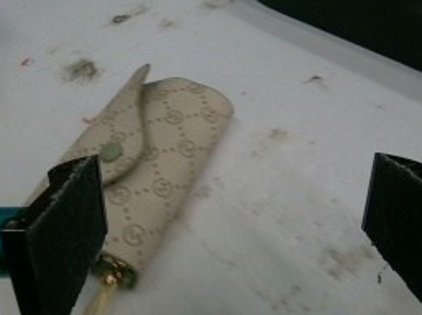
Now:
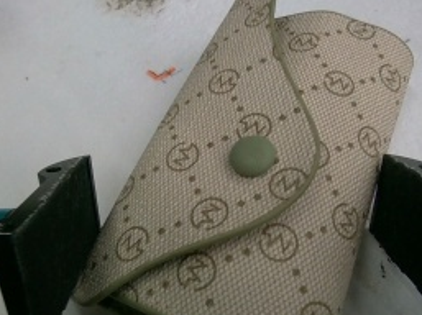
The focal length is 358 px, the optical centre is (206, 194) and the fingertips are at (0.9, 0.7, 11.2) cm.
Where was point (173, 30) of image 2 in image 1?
[102, 93]
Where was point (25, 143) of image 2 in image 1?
[2, 164]
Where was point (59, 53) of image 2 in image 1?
[29, 110]
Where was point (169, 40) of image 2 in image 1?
[99, 99]
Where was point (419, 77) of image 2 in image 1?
[246, 114]
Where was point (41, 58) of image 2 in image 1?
[17, 113]
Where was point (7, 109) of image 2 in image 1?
out of view
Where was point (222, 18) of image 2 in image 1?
[122, 86]
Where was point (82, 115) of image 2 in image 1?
[39, 146]
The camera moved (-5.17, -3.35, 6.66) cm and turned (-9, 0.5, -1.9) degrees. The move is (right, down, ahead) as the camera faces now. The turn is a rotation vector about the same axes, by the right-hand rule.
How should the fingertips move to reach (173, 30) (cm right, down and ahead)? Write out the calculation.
Same point in image 1: (102, 93)
Lens distortion: small
With the camera's turn undone = (102, 93) rotated by (9, -0.5, 1.9) degrees = (97, 25)
Shift in x = 97 − 173 = -76 px
Pixels from centre = 97 − 206 = -109 px
Depth = (focal length × move right − pixels from centre × move ahead) / shift = (358 × (-5.17) − (-109) × 6.66) / (-76) = (-1850.86 − (-725.94)) / (-76) = -1124.92 / (-76) = 14.8 cm
Right of the camera = (x − centre x) × depth / focal length = (173 − 206) × 14.8 / 358 = -1.4 cm
Down from the camera = (y − centre y) × depth / focal length = (30 − 194) × 14.8 / 358 = -6.8 cm
From the fingertips = (right, down, depth) − fingertips = (-1.4, -6.8, 14.8) − (0.9, 0.7, 11.2) = (-2.3, -7.5, 3.6) cm
Would closing now pinch that exact spot? no
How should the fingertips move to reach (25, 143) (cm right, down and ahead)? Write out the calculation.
Same point in image 1: (2, 164)
Lens distortion: small
With the camera's turn undone = (2, 164) rotated by (9, -0.5, 1.9) degrees = (-6, 99)
Shift in y = 99 − 143 = -44 px
Pixels from centre = 99 − 194 = -95 px
Depth = (focal length × move down − pixels from centre × move ahead) / shift = (358 × (-3.35) − (-95) × 6.66) / (-44) = (-1199.3 − (-632.7)) / (-44) = -566.6 / (-44) = 12.9 cm
Right of the camera = (x − centre x) × depth / focal length = (25 − 206) × 12.9 / 358 = -6.5 cm
Down from the camera = (y − centre y) × depth / focal length = (143 − 194) × 12.9 / 358 = -1.8 cm
From the fingertips = (right, down, depth) − fingertips = (-6.5, -1.8, 12.9) − (0.9, 0.7, 11.2) = (-7.4, -2.5, 1.7) cm
Would closing now pinch that exact spot? no
